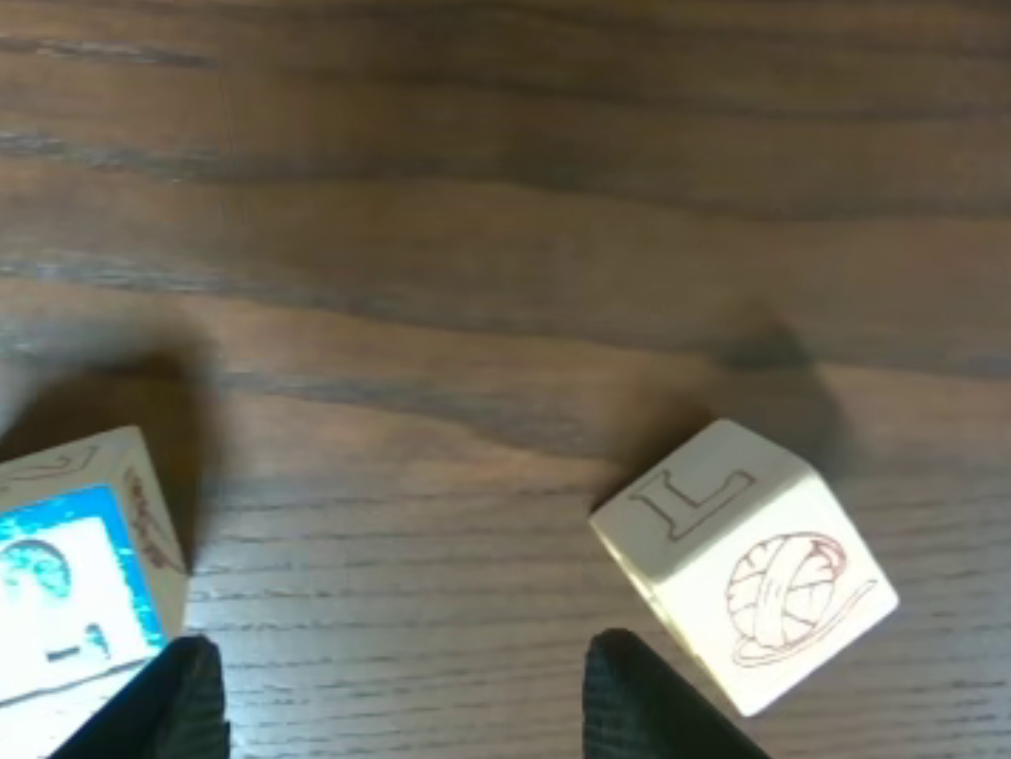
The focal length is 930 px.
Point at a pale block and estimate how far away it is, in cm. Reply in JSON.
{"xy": [725, 530], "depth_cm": 13.7}
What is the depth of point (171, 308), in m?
0.150
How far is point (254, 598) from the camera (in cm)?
16.0
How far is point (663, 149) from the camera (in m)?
0.156
